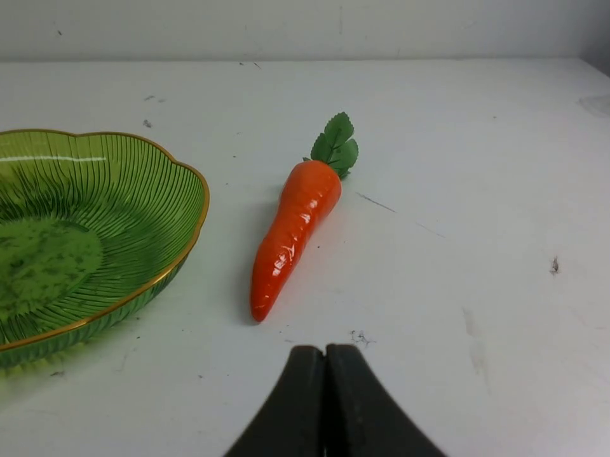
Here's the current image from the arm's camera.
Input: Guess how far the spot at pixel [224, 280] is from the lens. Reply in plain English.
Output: Close to 38.1 cm.
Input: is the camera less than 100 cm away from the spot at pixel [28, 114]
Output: yep
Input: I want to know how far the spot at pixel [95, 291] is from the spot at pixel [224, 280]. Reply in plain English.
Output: Straight line: 8.1 cm.
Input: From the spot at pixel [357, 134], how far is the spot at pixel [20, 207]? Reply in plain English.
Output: Looks like 30.4 cm.
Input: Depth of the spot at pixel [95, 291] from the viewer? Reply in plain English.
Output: I'd say 36.5 cm.
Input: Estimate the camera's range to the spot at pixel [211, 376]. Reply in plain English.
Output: Somewhere near 31.1 cm.
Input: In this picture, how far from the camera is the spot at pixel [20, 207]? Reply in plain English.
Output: It's about 43.3 cm away.
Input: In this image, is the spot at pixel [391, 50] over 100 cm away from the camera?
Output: nope
